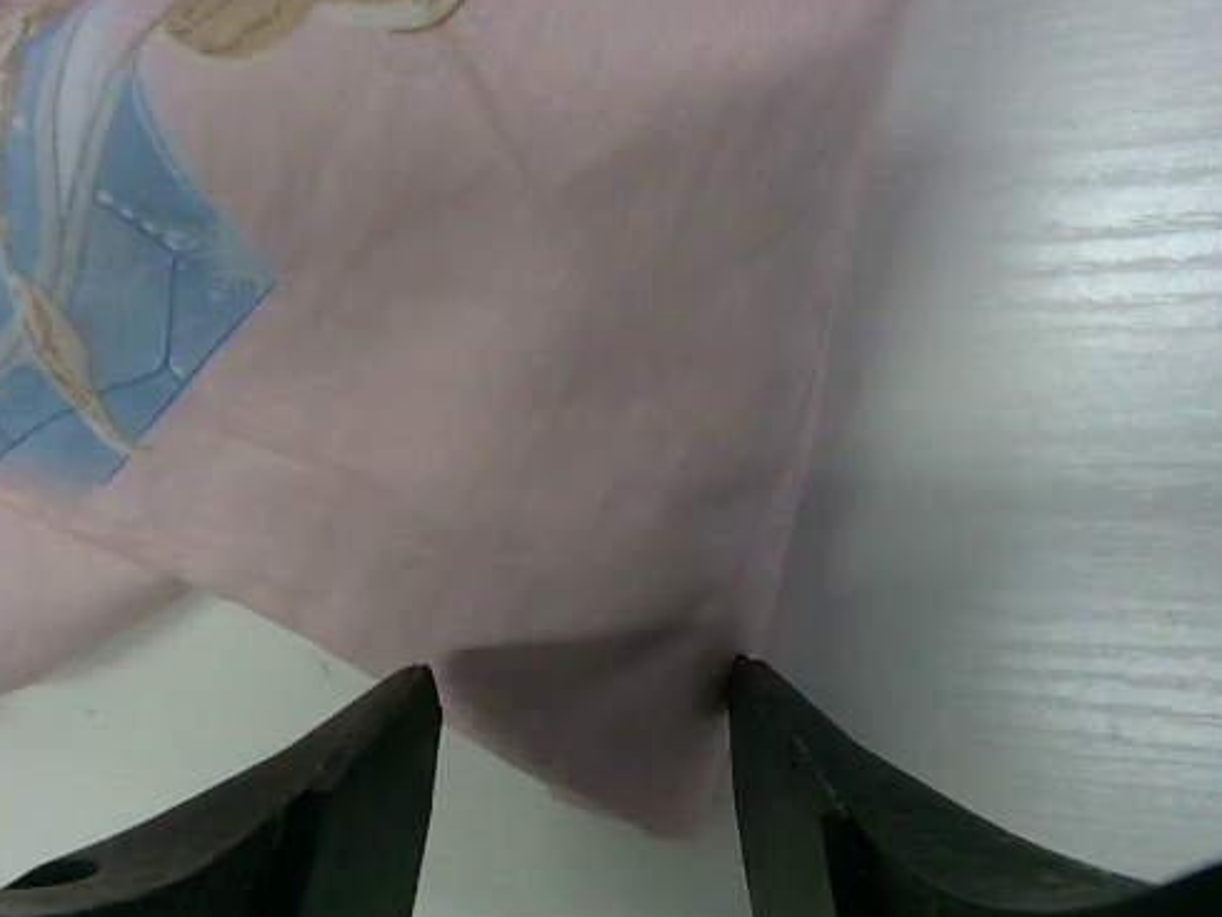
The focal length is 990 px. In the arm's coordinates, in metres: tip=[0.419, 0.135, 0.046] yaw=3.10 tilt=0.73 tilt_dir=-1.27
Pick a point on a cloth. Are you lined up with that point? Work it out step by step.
Cloth: pixel (371, 298)
Going straight down, the gripper lands at: (593, 674)
Error right in the image ≈ -0.030 m
Error up in the image ≈ 0.058 m
Image right, in the arm's axes = (cos(yaw), sin(yaw)) = (cos(3.10), sin(3.10)) = (-0.999, 0.042)
Image up, in the arm's axes = (-sin(yaw), cos(yaw)) = (-0.042, -0.999)
Move = error right × image right + error up × image up = -0.030 × (-0.999, 0.042) + 0.058 × (-0.042, -0.999) = (0.028, -0.059) m
Target = tip + move = (0.419, 0.135) + (0.028, -0.059) = (0.447, 0.076) m
Distance to move = √(0.028² + (-0.059)²) = 0.065 m
Lined up (within 0.02 m)? 0.065 ≥ 0.02, so no
